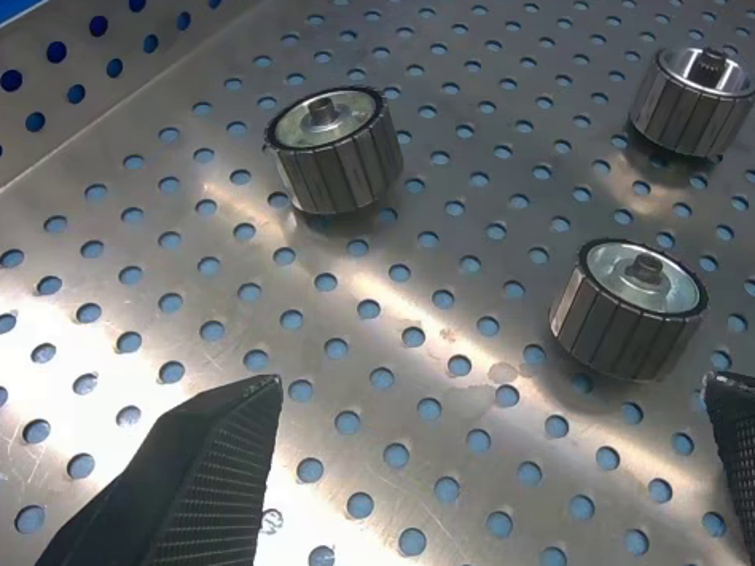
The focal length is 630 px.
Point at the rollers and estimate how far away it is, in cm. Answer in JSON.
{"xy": [335, 147], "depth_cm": 17.7}
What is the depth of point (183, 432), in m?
0.075
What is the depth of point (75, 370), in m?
0.170
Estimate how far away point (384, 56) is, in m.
0.246
